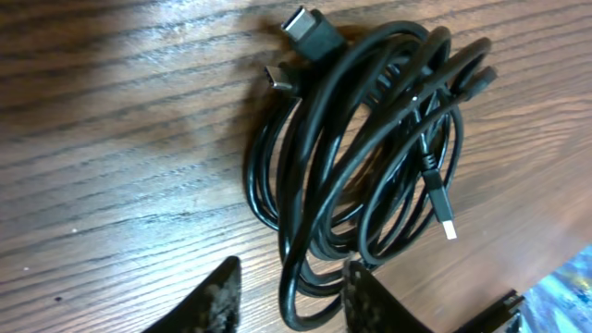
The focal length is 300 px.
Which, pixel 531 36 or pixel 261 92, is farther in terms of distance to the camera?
pixel 531 36

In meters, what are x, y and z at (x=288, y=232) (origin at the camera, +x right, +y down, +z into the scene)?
(-0.003, 0.023, 0.104)

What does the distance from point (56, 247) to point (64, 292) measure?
0.88 inches

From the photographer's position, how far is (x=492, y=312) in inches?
18.99

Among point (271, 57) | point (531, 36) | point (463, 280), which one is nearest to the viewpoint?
point (271, 57)

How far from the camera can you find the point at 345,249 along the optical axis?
5.51 inches

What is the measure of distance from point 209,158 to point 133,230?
4.0cm

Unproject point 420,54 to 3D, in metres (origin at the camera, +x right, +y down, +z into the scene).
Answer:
(0.041, -0.037, 0.099)

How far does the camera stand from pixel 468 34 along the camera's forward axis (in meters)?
0.156

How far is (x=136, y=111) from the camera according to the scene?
0.096m

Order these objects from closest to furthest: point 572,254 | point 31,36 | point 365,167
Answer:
point 31,36, point 365,167, point 572,254

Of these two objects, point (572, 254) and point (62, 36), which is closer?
point (62, 36)

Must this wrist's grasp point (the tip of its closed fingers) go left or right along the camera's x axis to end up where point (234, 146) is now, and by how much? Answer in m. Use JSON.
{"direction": "left", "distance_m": 0.024}

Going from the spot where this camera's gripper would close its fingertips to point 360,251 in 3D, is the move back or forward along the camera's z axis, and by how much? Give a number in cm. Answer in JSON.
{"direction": "forward", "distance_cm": 4.1}

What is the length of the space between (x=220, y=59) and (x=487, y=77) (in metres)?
0.130

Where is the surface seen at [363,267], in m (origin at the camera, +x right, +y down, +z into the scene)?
(0.018, 0.028, 0.084)

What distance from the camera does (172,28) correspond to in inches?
3.52

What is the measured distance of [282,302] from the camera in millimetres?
93

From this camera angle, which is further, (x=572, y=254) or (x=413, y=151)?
(x=572, y=254)

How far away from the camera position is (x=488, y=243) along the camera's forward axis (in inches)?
13.17

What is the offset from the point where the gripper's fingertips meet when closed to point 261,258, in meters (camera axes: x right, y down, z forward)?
(-0.018, 0.015, 0.063)

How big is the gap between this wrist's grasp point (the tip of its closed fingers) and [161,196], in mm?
58

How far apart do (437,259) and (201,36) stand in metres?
0.277

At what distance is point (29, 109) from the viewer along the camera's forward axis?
82 millimetres

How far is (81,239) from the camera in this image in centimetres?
10.6

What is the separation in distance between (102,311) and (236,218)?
0.067 m
